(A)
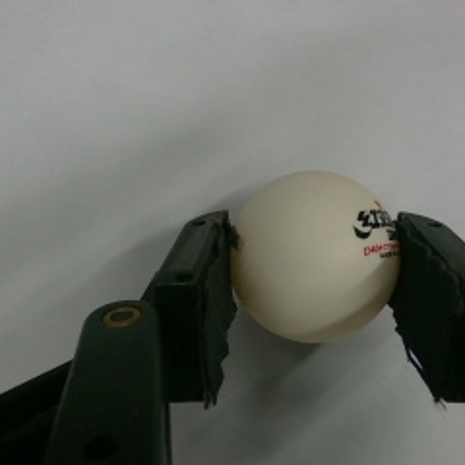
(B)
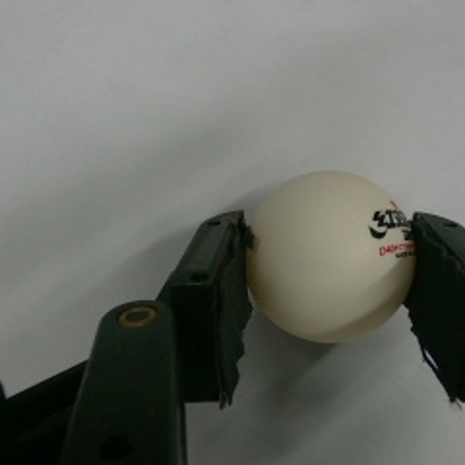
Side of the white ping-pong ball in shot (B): right.
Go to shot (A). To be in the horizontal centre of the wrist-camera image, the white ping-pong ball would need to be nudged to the left.
